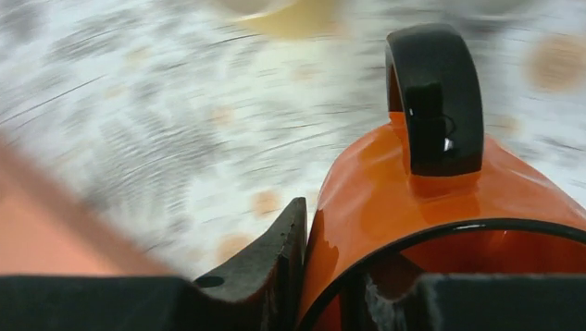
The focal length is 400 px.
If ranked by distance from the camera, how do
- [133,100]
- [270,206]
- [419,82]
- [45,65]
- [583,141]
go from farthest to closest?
1. [45,65]
2. [133,100]
3. [270,206]
4. [583,141]
5. [419,82]

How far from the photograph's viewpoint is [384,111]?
0.293 m

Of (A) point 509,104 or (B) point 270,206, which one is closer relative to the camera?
(A) point 509,104

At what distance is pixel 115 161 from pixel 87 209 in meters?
0.056

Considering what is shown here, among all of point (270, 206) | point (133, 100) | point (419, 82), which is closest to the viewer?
point (419, 82)

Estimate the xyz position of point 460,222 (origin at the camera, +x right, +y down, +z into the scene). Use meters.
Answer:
(0.032, 0.011, 0.073)

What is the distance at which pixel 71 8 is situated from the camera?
14.72 inches

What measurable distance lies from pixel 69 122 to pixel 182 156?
0.122 metres

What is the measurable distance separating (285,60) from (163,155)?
13.6 cm

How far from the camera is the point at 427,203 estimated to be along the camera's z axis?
82 mm

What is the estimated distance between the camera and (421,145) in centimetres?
7.9

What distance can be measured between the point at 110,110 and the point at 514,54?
0.333 metres

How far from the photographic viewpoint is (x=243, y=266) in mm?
85

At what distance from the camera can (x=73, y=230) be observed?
35.1 cm

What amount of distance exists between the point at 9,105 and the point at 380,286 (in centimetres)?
44.9

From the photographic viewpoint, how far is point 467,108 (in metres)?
0.074

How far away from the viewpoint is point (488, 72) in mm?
268

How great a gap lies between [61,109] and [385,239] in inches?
15.40

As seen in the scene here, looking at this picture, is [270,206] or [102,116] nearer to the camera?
[270,206]

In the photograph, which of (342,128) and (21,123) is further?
(21,123)

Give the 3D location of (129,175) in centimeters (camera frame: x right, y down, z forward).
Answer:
(-14.5, 0.9, 36.8)

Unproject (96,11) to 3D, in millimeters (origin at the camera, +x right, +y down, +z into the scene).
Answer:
(-174, -138, 366)

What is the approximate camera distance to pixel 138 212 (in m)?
0.367
